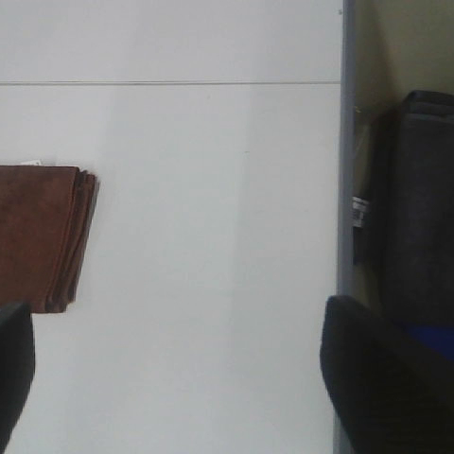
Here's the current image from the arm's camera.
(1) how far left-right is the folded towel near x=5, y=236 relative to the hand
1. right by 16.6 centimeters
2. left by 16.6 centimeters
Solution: 2
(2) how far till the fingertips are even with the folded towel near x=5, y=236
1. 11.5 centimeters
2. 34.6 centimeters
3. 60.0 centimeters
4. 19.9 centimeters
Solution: 2
